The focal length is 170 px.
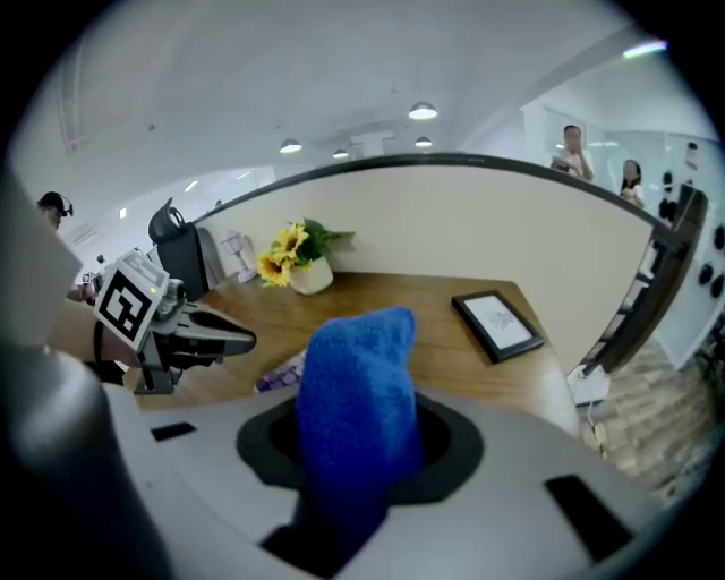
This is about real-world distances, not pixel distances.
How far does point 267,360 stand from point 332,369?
28.1cm

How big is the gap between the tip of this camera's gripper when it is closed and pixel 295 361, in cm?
17.0

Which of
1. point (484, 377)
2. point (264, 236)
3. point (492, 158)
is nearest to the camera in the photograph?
point (484, 377)

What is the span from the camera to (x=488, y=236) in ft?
1.09

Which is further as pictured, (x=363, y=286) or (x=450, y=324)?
(x=363, y=286)

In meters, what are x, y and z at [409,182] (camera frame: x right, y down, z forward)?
(0.099, -0.239, 0.329)

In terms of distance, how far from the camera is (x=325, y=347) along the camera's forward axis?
71mm

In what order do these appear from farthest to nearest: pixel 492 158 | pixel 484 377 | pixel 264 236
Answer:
pixel 264 236, pixel 492 158, pixel 484 377

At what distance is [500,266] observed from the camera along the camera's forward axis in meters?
0.36

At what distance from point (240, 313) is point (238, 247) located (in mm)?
259

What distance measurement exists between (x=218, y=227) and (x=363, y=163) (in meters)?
0.66

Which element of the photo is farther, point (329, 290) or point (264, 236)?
point (264, 236)

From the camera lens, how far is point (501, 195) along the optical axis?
278mm

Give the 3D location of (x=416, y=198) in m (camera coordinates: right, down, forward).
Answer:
(0.116, -0.208, 0.343)

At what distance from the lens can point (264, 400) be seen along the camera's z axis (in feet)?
0.21

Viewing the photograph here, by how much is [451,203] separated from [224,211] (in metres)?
0.76

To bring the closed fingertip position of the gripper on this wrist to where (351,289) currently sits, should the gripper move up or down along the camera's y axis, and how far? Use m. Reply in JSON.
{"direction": "up", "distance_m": 0.060}

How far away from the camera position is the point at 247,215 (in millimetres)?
497

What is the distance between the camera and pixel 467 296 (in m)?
0.33

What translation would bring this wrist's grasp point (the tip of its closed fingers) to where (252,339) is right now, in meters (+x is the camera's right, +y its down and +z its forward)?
(-0.146, 0.011, 0.097)

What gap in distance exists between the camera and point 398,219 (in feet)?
1.25

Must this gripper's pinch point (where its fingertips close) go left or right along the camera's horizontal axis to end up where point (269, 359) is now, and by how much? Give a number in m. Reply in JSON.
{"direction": "left", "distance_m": 0.166}

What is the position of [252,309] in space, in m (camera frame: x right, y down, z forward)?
(-0.301, 0.047, 0.409)

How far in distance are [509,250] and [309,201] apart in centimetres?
52.1

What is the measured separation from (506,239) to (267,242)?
70.2 cm

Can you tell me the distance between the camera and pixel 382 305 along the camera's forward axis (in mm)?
360

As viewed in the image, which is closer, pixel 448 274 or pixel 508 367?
pixel 508 367
